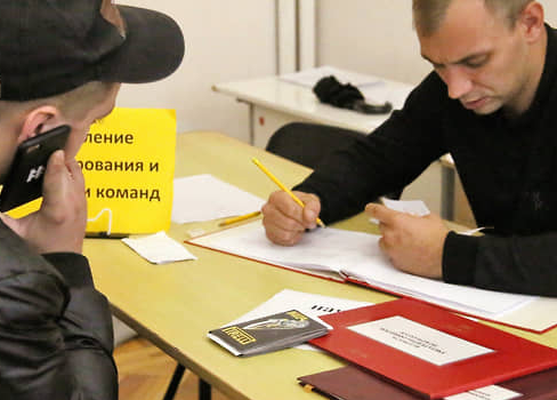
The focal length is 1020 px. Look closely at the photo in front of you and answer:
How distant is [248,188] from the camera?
2431 mm

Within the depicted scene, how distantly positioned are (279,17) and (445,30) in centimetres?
249

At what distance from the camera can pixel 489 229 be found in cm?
212

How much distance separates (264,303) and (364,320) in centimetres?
19

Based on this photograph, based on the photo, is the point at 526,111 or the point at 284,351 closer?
the point at 284,351

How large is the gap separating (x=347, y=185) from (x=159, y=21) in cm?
81

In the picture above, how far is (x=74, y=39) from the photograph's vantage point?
128cm

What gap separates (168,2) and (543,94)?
7.45 ft

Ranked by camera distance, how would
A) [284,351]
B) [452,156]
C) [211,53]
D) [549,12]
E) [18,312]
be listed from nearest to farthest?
[18,312] → [284,351] → [452,156] → [549,12] → [211,53]

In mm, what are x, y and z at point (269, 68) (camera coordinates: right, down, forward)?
(-36, -559, 4351)

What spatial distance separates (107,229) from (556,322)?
96 cm

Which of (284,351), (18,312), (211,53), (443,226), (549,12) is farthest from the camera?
(211,53)

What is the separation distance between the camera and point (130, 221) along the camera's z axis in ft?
6.97

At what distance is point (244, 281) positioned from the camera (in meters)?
1.83

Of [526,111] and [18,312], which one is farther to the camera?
[526,111]

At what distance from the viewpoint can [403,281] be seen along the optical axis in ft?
5.85

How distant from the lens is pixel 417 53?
3.91m

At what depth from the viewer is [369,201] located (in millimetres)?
2261

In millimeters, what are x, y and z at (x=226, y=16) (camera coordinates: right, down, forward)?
(-210, -741, 4160)

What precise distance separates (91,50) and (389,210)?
0.75 meters

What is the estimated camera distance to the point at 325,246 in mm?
2003

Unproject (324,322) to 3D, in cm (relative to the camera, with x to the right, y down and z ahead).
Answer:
(7, 19, 159)

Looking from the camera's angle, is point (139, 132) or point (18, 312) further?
point (139, 132)
